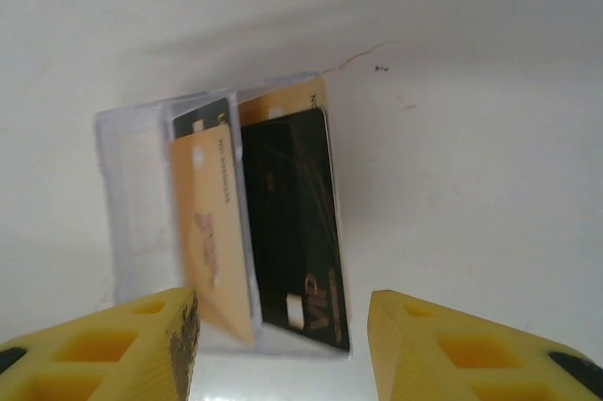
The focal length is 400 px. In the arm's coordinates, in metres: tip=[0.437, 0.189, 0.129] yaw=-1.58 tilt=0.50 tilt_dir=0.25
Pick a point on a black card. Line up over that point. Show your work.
Black card: pixel (295, 216)
Going straight down, the gripper lands at: (302, 260)
Error right in the image: about -0.003 m
Error up in the image: about 0.016 m
Image right, in the arm's axes = (cos(yaw), sin(yaw)) = (cos(-1.58), sin(-1.58)) = (-0.009, -1.000)
Image up, in the arm's axes = (-sin(yaw), cos(yaw)) = (1.000, -0.009)
Move = error right * image right + error up * image up = -0.003 * (-0.009, -1.000) + 0.016 * (1.000, -0.009) = (0.016, 0.003) m
Goal = tip + move = (0.437, 0.189) + (0.016, 0.003) = (0.453, 0.192) m
Length of the move = sqrt(0.016^2 + 0.003^2) = 0.016 m
Lined up to begin with (within 0.02 m)? 0.016 < 0.02, so yes
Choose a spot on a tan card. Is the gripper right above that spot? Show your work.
Tan card: pixel (211, 227)
Going straight down, the gripper lands at: (302, 260)
Error right in the image: about -0.039 m
Error up in the image: about 0.010 m
Image right, in the arm's axes = (cos(yaw), sin(yaw)) = (cos(-1.58), sin(-1.58)) = (-0.009, -1.000)
Image up, in the arm's axes = (-sin(yaw), cos(yaw)) = (1.000, -0.009)
Move = error right * image right + error up * image up = -0.039 * (-0.009, -1.000) + 0.010 * (1.000, -0.009) = (0.010, 0.039) m
Goal = tip + move = (0.437, 0.189) + (0.010, 0.039) = (0.447, 0.228) m
Length of the move = sqrt(0.010^2 + 0.039^2) = 0.040 m
Lined up (within 0.02 m)? 0.040 >= 0.02, so no
